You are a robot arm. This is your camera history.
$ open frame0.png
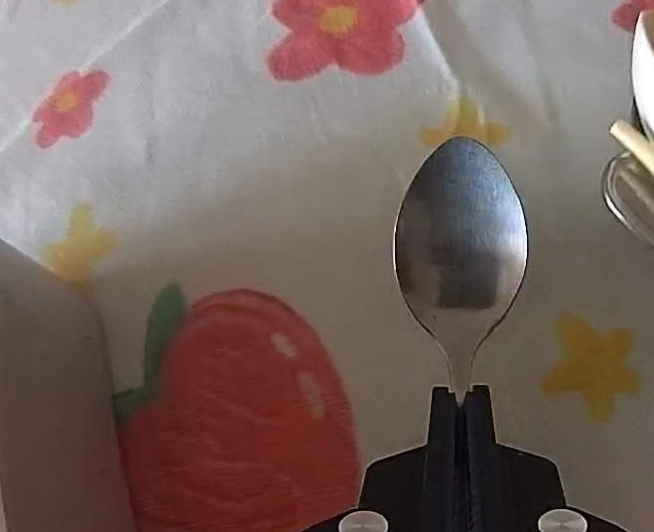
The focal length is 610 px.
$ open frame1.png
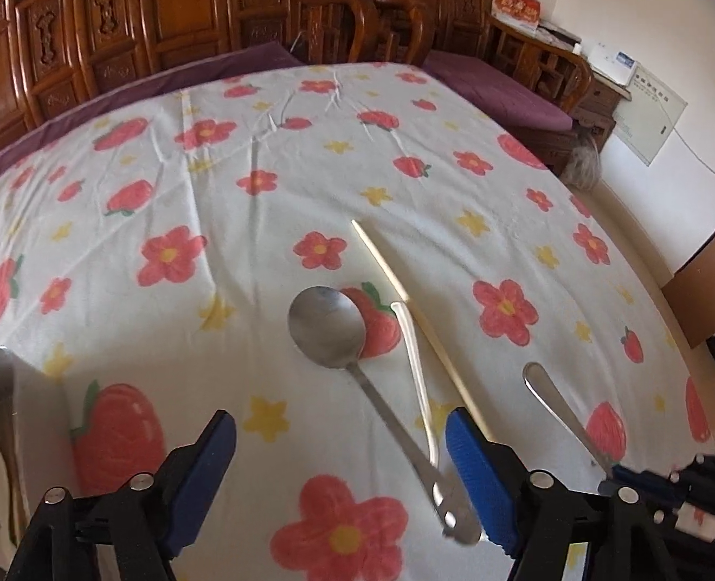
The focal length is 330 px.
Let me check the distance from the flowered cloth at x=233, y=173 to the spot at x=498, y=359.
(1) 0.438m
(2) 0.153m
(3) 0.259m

(3)

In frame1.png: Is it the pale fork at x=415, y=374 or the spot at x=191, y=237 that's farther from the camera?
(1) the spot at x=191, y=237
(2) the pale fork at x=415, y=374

(1)

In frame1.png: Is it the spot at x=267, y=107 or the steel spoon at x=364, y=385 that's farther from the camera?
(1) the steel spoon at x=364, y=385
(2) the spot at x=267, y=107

(2)

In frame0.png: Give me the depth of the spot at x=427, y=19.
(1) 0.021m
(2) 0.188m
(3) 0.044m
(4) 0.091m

(2)

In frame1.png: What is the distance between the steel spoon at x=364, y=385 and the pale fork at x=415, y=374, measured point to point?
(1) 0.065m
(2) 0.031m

(2)

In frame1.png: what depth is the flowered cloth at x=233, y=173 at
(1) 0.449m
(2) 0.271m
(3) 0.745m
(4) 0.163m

(2)

